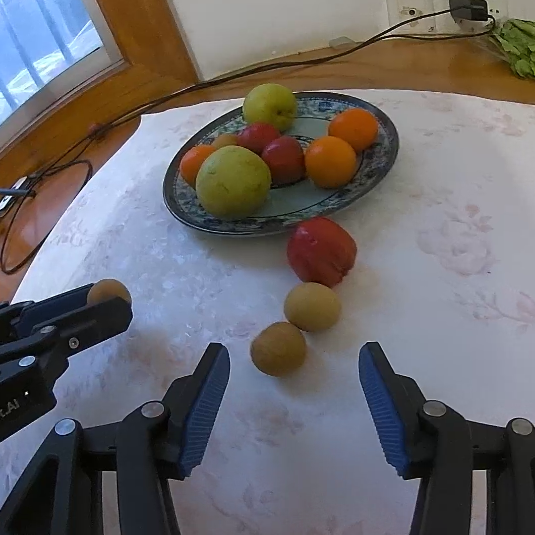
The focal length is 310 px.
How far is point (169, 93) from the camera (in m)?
0.416
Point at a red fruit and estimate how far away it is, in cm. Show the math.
Location: (321, 252)
Opposite edges: (291, 236), (349, 270)
Apparent span = sqrt((349 - 291)**2 + (270 - 236)**2) = 67 px
True span ~ 3.2 cm
Depth = focal length * true span / apparent span = 310 * 3.2 / 67 = 14.8 cm
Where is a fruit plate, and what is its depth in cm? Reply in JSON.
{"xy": [290, 204], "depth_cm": 19.3}
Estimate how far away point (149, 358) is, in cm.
15.5
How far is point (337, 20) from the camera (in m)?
0.381
